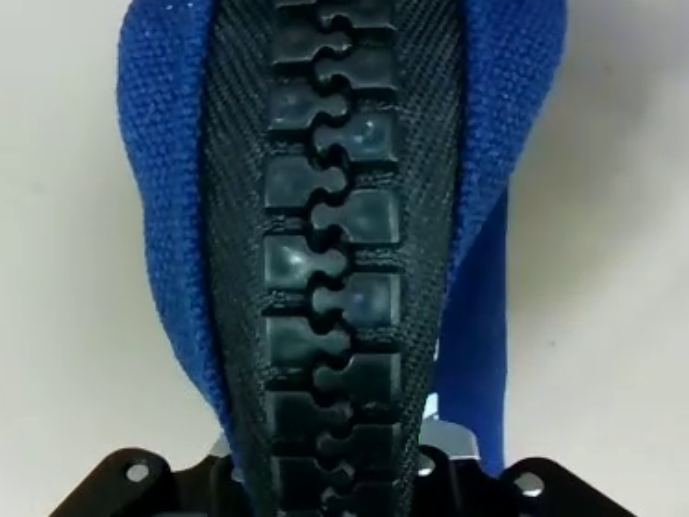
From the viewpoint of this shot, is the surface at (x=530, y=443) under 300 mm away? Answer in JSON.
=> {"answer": true}
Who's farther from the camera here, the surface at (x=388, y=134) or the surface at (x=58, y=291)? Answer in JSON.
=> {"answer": "surface at (x=58, y=291)"}
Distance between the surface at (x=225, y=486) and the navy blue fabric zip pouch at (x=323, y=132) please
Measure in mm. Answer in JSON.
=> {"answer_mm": 63}
